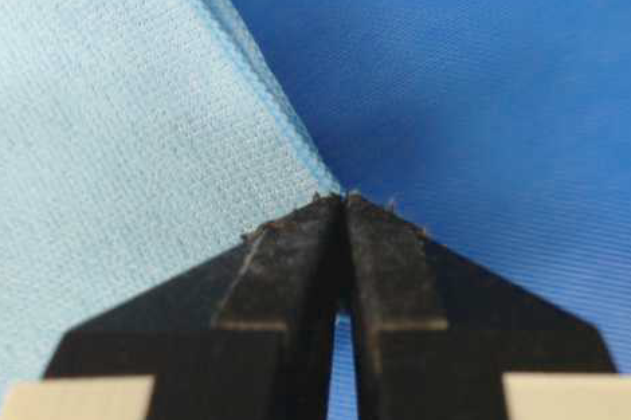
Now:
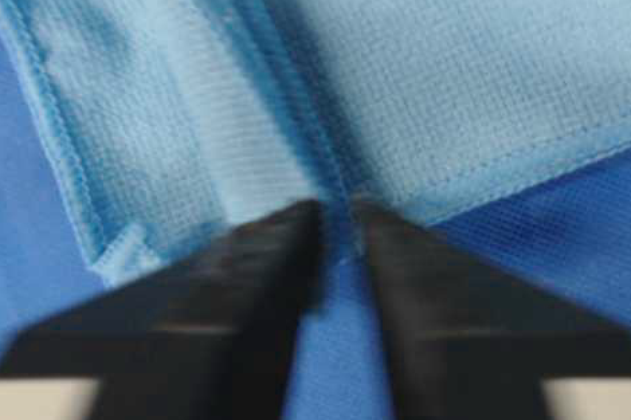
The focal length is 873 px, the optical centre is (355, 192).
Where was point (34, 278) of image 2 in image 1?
out of view
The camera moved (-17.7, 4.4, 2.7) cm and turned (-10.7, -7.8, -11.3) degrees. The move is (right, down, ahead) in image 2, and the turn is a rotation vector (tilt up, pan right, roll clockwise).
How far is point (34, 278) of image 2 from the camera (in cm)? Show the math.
In image 1: out of view, so can't triangulate
Depth ≈ 19.1 cm
